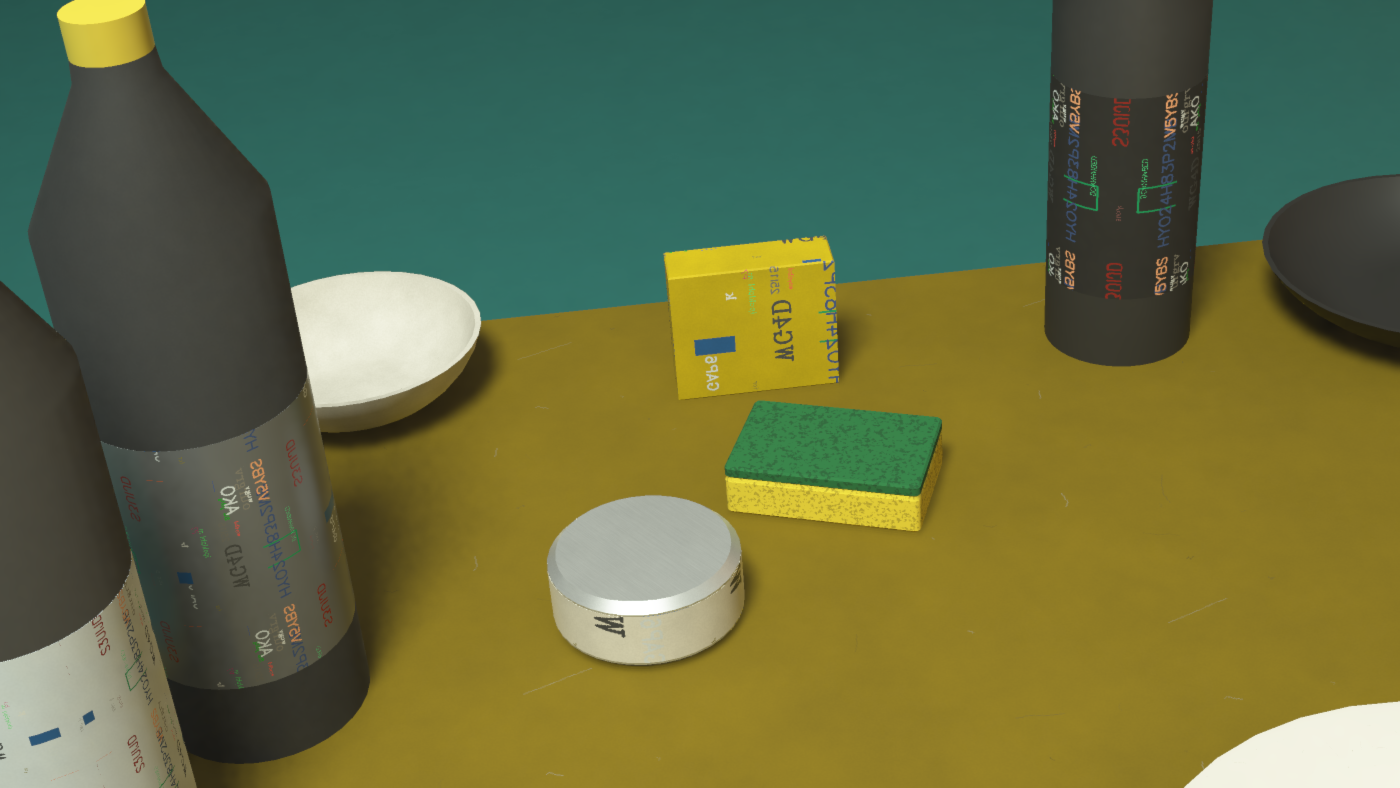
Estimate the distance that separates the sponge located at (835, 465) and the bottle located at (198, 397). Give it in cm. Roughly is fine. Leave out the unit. 32
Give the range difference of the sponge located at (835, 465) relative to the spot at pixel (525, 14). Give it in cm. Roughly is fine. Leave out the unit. -225
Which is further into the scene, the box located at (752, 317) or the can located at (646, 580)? box
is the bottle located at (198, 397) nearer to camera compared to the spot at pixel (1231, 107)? yes
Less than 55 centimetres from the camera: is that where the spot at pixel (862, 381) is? no
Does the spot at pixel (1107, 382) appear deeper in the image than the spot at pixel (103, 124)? yes
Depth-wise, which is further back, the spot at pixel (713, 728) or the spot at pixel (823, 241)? spot at pixel (823, 241)
